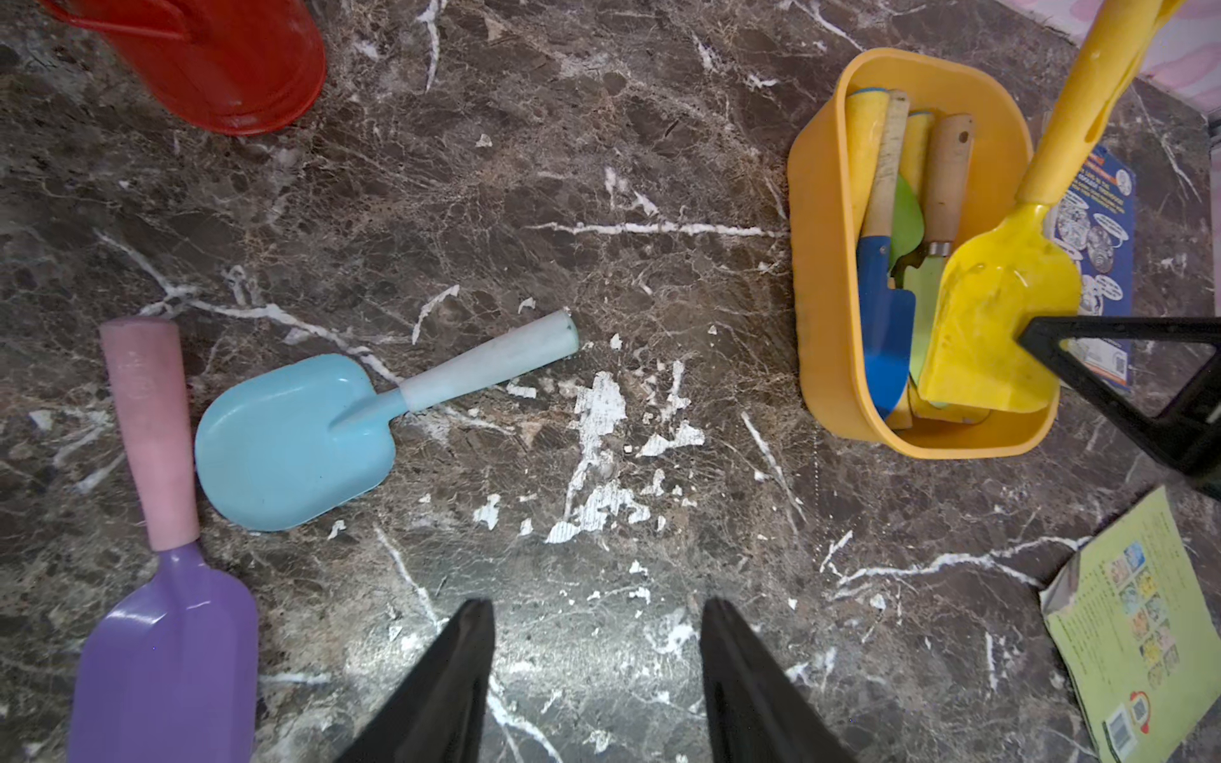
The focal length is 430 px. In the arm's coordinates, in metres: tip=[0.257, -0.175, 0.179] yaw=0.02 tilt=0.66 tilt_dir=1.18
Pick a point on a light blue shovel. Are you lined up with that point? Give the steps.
Light blue shovel: pixel (294, 443)
Going straight down, the gripper lands at: (512, 508)
Gap right in the picture ≈ -0.113 m
Gap up in the picture ≈ 0.037 m
Picture right, in the arm's axes = (cos(yaw), sin(yaw)) = (cos(0.02), sin(0.02)) = (1.000, 0.020)
Picture up, in the arm's axes = (-sin(yaw), cos(yaw)) = (-0.020, 1.000)
Move = gap right × picture right + gap up × picture up = -0.113 × (1.000, 0.020) + 0.037 × (-0.020, 1.000) = (-0.114, 0.035) m
Goal = tip + move = (0.257, -0.175) + (-0.114, 0.035) = (0.143, -0.140) m
Length of the move = √((-0.114)² + 0.035²) = 0.119 m
Lined up (within 0.02 m)? 0.119 ≥ 0.02, so no
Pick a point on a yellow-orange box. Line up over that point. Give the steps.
Yellow-orange box: pixel (951, 88)
Going straight down, the gripper lands at: (512, 508)
Gap right in the picture ≈ 0.288 m
Gap up in the picture ≈ 0.262 m
Picture right, in the arm's axes = (cos(yaw), sin(yaw)) = (cos(0.02), sin(0.02)) = (1.000, 0.020)
Picture up, in the arm's axes = (-sin(yaw), cos(yaw)) = (-0.020, 1.000)
Move = gap right × picture right + gap up × picture up = 0.288 × (1.000, 0.020) + 0.262 × (-0.020, 1.000) = (0.283, 0.268) m
Goal = tip + move = (0.257, -0.175) + (0.283, 0.268) = (0.540, 0.093) m
Length of the move = √(0.283² + 0.268²) = 0.390 m
Lined up before the move (within 0.02 m)? 0.390 ≥ 0.02, so no
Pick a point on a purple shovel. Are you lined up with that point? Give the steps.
Purple shovel: pixel (163, 703)
Going straight down, the gripper lands at: (512, 508)
Gap right in the picture ≈ -0.156 m
Gap up in the picture ≈ -0.073 m
Picture right, in the arm's axes = (cos(yaw), sin(yaw)) = (cos(0.02), sin(0.02)) = (1.000, 0.020)
Picture up, in the arm's axes = (-sin(yaw), cos(yaw)) = (-0.020, 1.000)
Move = gap right × picture right + gap up × picture up = -0.156 × (1.000, 0.020) + (-0.073) × (-0.020, 1.000) = (-0.155, -0.076) m
Goal = tip + move = (0.257, -0.175) + (-0.155, -0.076) = (0.102, -0.251) m
Length of the move = √((-0.155)² + (-0.076)²) = 0.173 m
Lined up (within 0.02 m)? 0.173 ≥ 0.02, so no
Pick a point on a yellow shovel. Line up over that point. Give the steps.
Yellow shovel: pixel (1011, 279)
Going straight down, the gripper lands at: (512, 508)
Gap right in the picture ≈ 0.246 m
Gap up in the picture ≈ 0.115 m
Picture right, in the arm's axes = (cos(yaw), sin(yaw)) = (cos(0.02), sin(0.02)) = (1.000, 0.020)
Picture up, in the arm's axes = (-sin(yaw), cos(yaw)) = (-0.020, 1.000)
Move = gap right × picture right + gap up × picture up = 0.246 × (1.000, 0.020) + 0.115 × (-0.020, 1.000) = (0.244, 0.120) m
Goal = tip + move = (0.257, -0.175) + (0.244, 0.120) = (0.501, -0.055) m
Length of the move = √(0.244² + 0.120²) = 0.272 m
Lined up before the move (within 0.02 m)? 0.272 ≥ 0.02, so no
